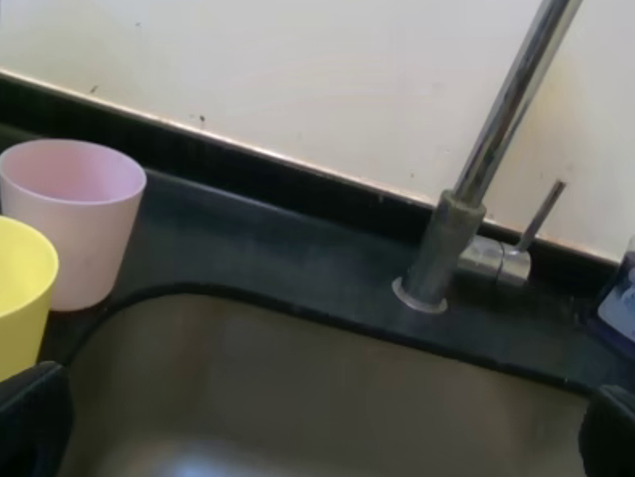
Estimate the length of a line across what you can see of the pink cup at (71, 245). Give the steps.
True span ≈ 9.8 cm
Endpoints: (71, 141), (71, 310)
Apparent span = 310 − 141 = 169 px
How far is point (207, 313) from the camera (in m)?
0.362
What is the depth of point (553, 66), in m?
0.440
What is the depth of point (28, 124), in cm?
45.8
